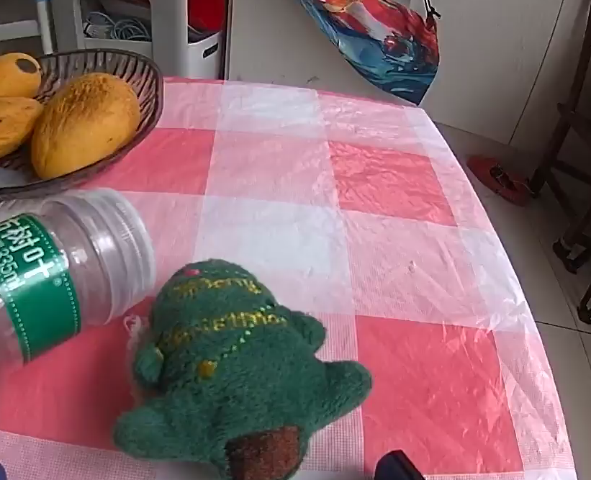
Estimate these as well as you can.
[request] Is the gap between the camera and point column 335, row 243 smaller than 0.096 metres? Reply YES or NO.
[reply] NO
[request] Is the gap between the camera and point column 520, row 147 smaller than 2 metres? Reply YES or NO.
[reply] YES
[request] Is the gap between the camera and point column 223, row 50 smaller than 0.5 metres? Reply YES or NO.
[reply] NO
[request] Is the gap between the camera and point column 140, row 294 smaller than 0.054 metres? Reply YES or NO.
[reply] NO
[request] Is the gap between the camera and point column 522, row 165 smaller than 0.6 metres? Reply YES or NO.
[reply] NO
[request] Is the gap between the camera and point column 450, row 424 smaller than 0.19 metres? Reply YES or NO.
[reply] YES
